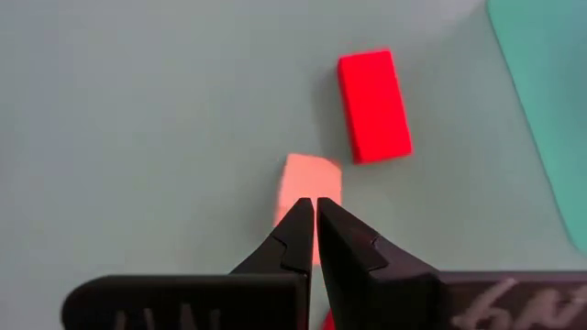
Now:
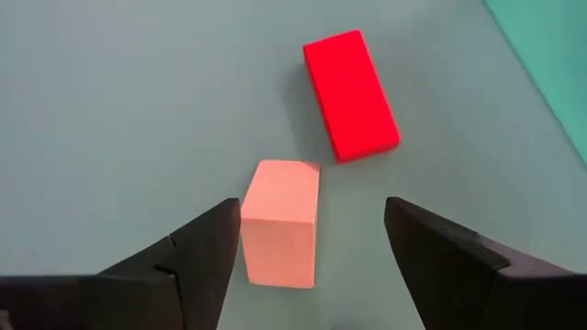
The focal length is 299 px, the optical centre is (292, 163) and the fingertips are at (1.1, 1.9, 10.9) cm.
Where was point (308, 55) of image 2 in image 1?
[343, 67]
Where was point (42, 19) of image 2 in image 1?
out of view
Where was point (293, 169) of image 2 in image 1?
[319, 164]
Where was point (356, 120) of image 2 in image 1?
[378, 130]
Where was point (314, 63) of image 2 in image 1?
[347, 76]
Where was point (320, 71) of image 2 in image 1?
[352, 84]
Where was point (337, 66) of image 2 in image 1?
[368, 81]
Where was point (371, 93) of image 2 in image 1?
[394, 109]
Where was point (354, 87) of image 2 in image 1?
[380, 101]
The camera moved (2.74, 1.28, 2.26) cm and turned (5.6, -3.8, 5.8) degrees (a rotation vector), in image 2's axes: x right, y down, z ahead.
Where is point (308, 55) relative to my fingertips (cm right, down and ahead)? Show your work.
Same point in image 1: (343, 67)
Lens distortion: small
Without the rotation = (343, 67) rotated by (-5.6, 3.8, -5.8) degrees = (354, 92)
Shift in x = 354 - 308 = 46 px
Pixels from centre = 354 - 292 = 62 px
Depth = (focal length × move right - pixels from centre × move ahead) / shift = (299 × 2.74 - 62 × 2.26) / 46 = (819.26 - 140.12) / 46 = 679.14 / 46 = 14.8 cm
Right of the camera = (x - centre x) × depth / focal length = (308 - 292) × 14.8 / 299 = 0.8 cm
Down from the camera = (y - centre y) × depth / focal length = (55 - 163) × 14.8 / 299 = -5.3 cm
From the fingertips = (right, down, depth) - fingertips = (0.8, -5.3, 14.8) - (1.1, 1.9, 10.9) = (-0.3, -7.2, 3.9) cm
Would the fingertips close on that exact spot? no
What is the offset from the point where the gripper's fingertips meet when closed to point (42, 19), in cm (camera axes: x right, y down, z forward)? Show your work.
Same point in image 1: out of view, so can't triangulate
Depth by eye ≈ 19.3 cm
Right of the camera ≈ -16.3 cm
Down from the camera ≈ -9.4 cm
From the fingertips = (right, down, depth) - fingertips = (-16.3, -9.4, 19.3) - (1.1, 1.9, 10.9) = (-17.4, -11.3, 8.4) cm
Would the fingertips close on that exact spot? no
